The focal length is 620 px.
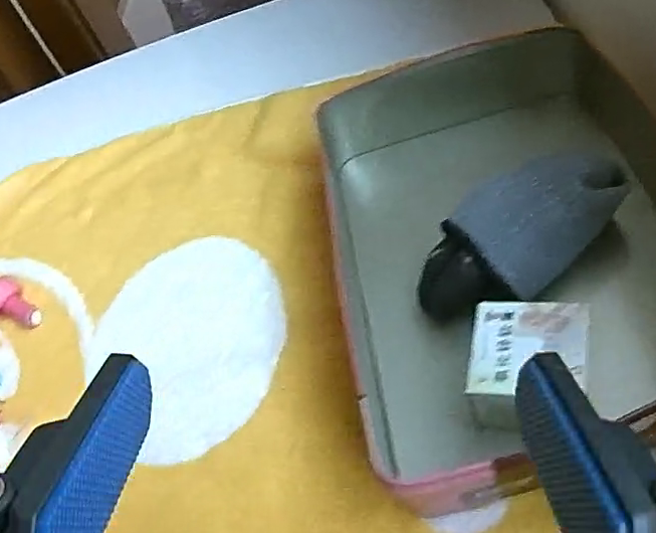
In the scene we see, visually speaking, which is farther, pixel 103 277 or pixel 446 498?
pixel 103 277

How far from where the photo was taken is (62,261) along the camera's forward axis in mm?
447

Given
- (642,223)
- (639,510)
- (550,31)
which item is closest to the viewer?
(639,510)

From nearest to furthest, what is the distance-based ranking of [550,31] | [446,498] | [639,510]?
1. [639,510]
2. [446,498]
3. [550,31]

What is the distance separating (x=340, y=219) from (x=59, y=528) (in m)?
0.26

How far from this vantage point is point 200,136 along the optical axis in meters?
0.49

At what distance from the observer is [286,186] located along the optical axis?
418 millimetres

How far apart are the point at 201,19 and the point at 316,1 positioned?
0.623ft

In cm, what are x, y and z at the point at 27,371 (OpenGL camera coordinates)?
(-20.7, -7.7, -39.0)

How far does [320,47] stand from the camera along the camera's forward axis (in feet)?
1.69

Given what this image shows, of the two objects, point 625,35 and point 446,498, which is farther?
point 625,35

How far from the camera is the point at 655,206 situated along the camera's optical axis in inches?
12.20

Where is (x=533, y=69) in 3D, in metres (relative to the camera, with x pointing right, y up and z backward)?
(0.133, 0.124, -0.368)

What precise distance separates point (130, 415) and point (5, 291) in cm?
36.6

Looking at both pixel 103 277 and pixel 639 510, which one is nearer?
pixel 639 510

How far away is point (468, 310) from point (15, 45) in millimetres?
1586

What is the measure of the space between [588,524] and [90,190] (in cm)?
48.4

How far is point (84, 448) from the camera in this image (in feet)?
0.29

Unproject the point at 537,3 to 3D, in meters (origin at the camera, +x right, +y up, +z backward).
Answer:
(0.176, 0.215, -0.459)

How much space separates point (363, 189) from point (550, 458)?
30.5 centimetres

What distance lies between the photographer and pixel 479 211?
29.7cm

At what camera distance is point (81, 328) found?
15.71 inches

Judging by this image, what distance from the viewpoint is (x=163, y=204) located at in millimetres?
448
